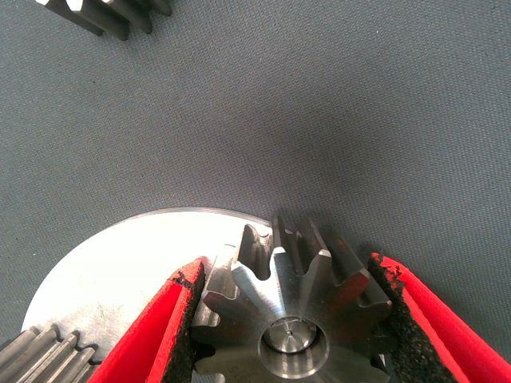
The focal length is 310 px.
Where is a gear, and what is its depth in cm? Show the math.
Position in the image: (291, 307)
Endpoints: (203, 300), (389, 300)
Apparent size = 389 − 203 = 186 px
Real size ≈ 4.3 cm
Depth = focal length × real size ÷ apparent size = 310 × 4.3 ÷ 186 = 7.2 cm
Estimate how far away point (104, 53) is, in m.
0.10
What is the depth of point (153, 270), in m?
0.11
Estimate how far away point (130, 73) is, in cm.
9.8
